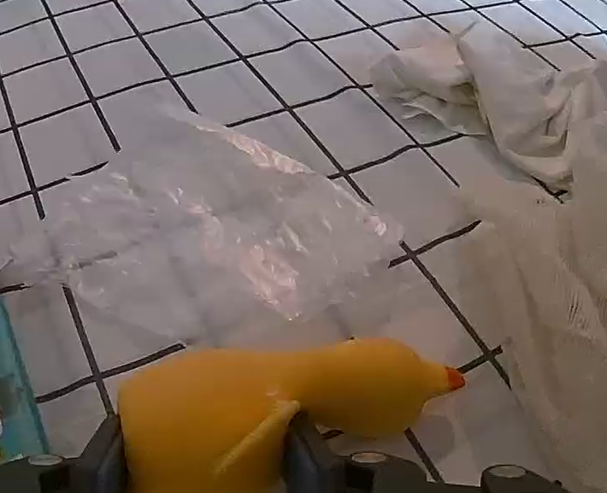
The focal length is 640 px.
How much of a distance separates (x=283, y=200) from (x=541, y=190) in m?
0.107

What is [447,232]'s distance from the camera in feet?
0.773

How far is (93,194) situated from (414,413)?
0.488 ft

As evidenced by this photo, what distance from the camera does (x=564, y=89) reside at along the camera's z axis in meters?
0.283

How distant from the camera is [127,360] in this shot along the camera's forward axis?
0.627ft

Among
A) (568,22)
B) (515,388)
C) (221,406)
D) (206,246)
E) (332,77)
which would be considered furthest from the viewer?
(568,22)

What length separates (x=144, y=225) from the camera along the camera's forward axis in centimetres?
23.0

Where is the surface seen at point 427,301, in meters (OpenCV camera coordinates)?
(0.042, 0.018, 0.214)

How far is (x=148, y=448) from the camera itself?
12.6 centimetres

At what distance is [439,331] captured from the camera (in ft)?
0.677

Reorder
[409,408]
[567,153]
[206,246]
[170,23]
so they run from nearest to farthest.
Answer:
[409,408], [206,246], [567,153], [170,23]

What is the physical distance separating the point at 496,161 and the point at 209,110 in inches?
5.01

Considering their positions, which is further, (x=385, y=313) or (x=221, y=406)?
(x=385, y=313)

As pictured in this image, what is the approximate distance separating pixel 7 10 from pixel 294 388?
1.051 ft

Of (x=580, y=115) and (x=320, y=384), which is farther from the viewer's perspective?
(x=580, y=115)

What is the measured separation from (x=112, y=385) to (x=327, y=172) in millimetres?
121

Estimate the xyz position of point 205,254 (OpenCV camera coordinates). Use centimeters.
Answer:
(-3.4, 0.3, 22.2)

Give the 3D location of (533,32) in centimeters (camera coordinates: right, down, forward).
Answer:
(14.0, -12.6, 34.9)

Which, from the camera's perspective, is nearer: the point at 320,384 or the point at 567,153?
the point at 320,384

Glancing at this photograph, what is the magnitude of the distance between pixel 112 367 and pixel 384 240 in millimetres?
105

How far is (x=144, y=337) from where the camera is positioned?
19.8 cm

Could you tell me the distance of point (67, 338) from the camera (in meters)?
0.195

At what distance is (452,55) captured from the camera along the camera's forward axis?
0.971ft
